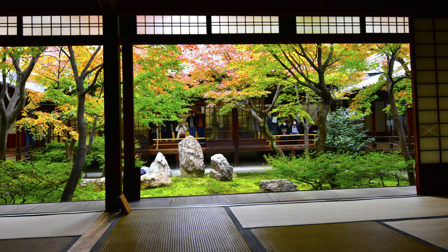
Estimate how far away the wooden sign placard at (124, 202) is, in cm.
270.1
